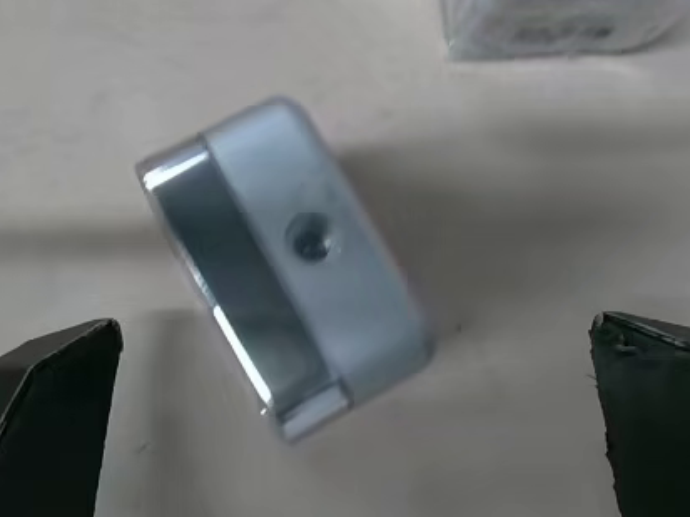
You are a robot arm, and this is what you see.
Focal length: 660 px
- Distance of the spot at pixel <296, 385> from camera < 20 cm? Yes or no?
- yes
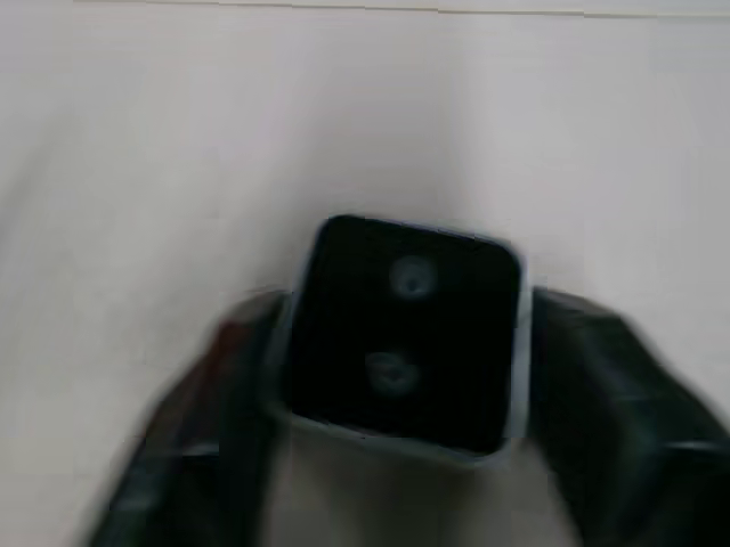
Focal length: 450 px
- Distance of the spot at pixel <157, 274> from camera < 8 cm? Yes or no?
- no
